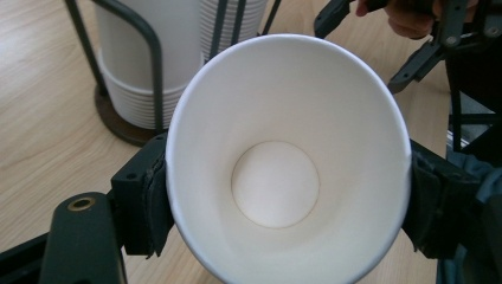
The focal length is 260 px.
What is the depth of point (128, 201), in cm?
6.7
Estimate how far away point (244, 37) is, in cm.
25.4
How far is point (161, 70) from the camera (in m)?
0.149
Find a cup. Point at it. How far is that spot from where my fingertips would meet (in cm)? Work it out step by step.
Where the fingertips would meet: at (274, 156), depth ≈ 11.2 cm
Cup: at (290, 160), depth ≈ 12.9 cm
Ahead = object depth - fingertip depth = 12.9 - 11.2 = 1.7 cm
Right of the fingertips ≈ 1.0 cm
Down from the fingertips ≈ 0.3 cm
Distance = sqrt(ahead^2 + right^2 + down^2) = sqrt(1.7^2 + 1.0^2 + 0.3^2) = 2.0 cm
